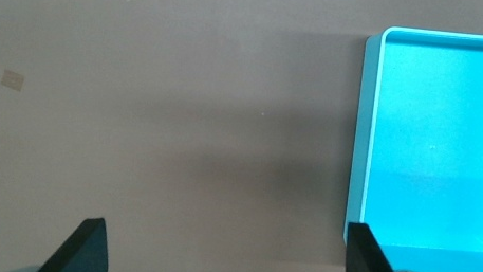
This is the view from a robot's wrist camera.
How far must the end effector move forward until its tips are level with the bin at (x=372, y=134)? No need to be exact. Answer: Around 32 centimeters.
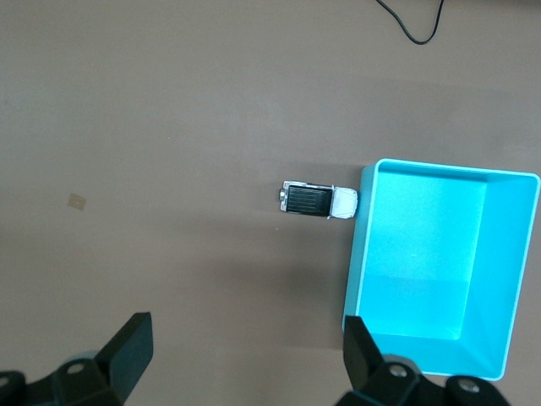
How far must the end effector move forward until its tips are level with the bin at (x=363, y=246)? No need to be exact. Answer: Around 31 centimeters.
